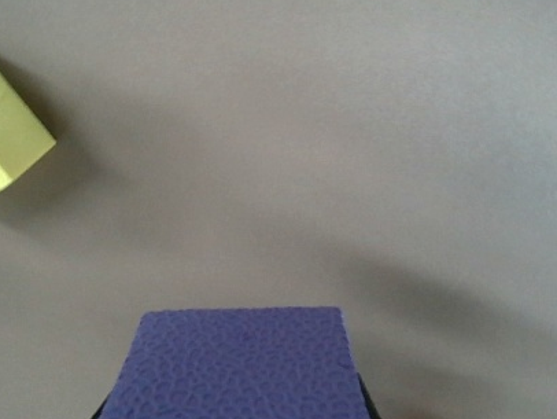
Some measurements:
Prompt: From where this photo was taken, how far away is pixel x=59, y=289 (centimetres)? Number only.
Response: 29.8

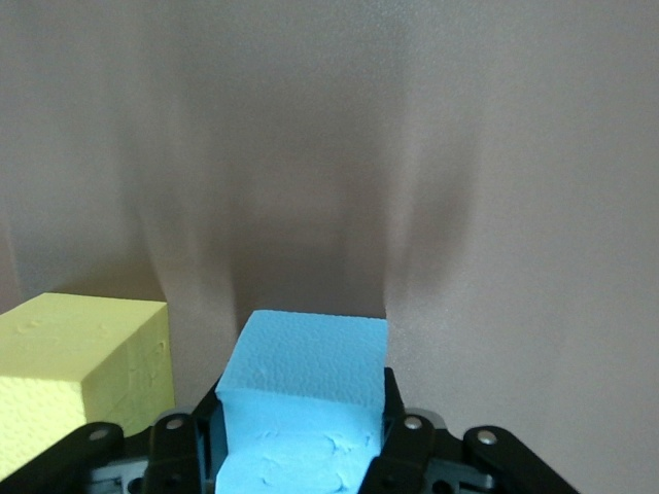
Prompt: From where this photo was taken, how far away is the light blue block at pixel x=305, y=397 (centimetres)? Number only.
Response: 12.2

